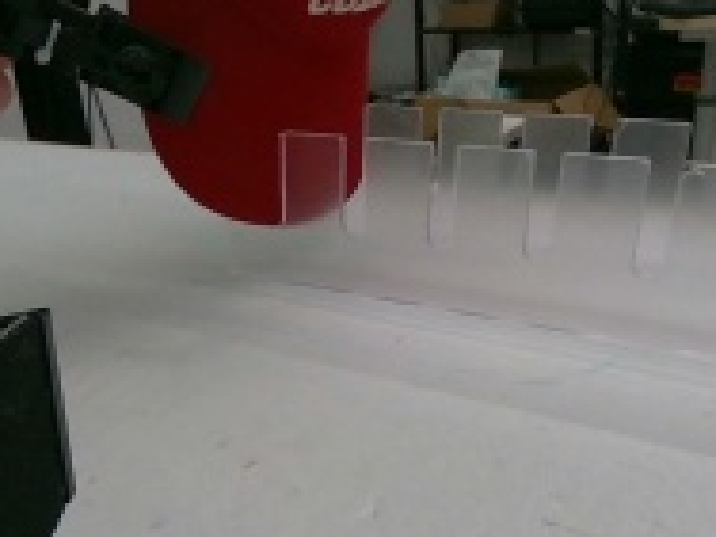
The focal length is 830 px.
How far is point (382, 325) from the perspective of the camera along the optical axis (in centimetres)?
31.6

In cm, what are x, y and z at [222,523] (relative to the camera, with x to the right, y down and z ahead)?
(-3.5, 6.6, 21.1)

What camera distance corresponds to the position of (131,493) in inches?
8.89

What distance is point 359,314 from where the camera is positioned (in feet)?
1.074

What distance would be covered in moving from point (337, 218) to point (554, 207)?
9.3 centimetres

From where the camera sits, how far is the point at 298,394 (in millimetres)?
272

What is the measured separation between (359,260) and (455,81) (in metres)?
2.606

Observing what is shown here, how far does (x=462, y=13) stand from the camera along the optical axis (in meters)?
3.169

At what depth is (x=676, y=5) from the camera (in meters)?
1.355

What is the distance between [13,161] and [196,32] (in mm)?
386

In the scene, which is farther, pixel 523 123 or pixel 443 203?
pixel 523 123

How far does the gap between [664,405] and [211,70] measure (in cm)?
19.1

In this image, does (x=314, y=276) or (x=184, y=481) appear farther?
(x=314, y=276)

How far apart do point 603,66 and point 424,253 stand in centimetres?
282.5

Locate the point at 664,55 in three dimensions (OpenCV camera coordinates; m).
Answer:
(0.992, -0.687, 2.691)

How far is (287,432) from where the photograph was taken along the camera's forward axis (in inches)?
9.83

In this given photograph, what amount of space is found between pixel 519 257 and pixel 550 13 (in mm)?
2793

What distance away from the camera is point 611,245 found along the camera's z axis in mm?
276

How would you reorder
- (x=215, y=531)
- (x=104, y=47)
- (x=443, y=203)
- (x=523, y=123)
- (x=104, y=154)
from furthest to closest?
(x=104, y=154) > (x=523, y=123) > (x=443, y=203) > (x=104, y=47) > (x=215, y=531)

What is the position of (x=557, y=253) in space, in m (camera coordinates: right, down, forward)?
(0.070, -0.005, 0.288)

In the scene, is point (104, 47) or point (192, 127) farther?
point (192, 127)

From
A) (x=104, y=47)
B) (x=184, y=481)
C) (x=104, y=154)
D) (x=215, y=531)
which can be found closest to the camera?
(x=215, y=531)

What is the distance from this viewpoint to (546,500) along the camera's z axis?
0.693 ft
